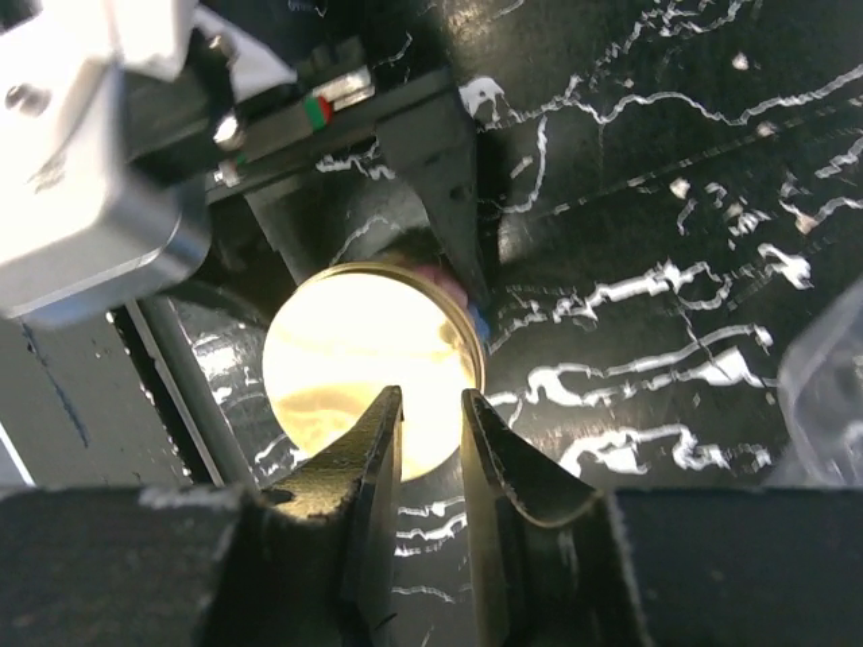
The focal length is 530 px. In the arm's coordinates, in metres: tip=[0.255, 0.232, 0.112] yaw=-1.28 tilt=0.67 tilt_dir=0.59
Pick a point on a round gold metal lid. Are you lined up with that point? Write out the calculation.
Round gold metal lid: pixel (355, 333)
Spot straight below the gripper: (455, 360)
Error right in the picture ≈ -0.035 m
Error up in the picture ≈ 0.008 m
Picture right, in the arm's axes = (cos(yaw), sin(yaw)) = (cos(-1.28), sin(-1.28)) = (0.287, -0.958)
Picture up, in the arm's axes = (-sin(yaw), cos(yaw)) = (0.958, 0.287)
Move = error right × picture right + error up × picture up = -0.035 × (0.287, -0.958) + 0.008 × (0.958, 0.287) = (-0.002, 0.036) m
New position = tip + move = (0.255, 0.232) + (-0.002, 0.036) = (0.253, 0.268) m
Distance to move = √((-0.002)² + 0.036²) = 0.036 m
Lined up (within 0.02 m)? 0.036 ≥ 0.02, so no
